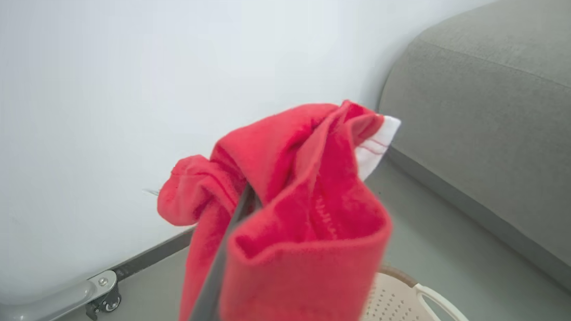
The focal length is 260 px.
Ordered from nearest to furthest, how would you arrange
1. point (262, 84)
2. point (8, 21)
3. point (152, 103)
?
point (8, 21), point (152, 103), point (262, 84)

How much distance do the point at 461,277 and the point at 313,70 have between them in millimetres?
467

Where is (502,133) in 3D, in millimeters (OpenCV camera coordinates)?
(313, -39, 369)

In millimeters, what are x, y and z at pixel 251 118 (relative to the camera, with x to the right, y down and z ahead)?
(-64, -79, 469)

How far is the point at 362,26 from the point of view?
1.532 ft

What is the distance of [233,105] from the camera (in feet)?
1.422

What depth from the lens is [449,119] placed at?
1.420ft

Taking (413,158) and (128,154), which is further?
(413,158)

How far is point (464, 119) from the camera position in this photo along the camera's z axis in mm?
410

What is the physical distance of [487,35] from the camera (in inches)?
15.13

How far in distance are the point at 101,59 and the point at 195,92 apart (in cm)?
12.9

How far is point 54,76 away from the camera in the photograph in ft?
0.924

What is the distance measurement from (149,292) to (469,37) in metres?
0.747

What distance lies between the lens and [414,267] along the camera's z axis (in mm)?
500

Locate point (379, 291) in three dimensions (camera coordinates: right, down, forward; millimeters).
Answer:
(134, 187, 375)

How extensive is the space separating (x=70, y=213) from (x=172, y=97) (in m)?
0.257

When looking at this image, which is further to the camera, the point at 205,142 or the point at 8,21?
the point at 205,142

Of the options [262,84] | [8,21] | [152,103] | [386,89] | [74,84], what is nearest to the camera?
[8,21]

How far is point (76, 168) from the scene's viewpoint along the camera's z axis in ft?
1.177

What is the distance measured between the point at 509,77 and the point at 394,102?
7.81 inches

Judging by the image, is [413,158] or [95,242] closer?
[95,242]

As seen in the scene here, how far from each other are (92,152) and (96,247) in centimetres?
21.3

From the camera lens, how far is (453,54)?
40.3 centimetres
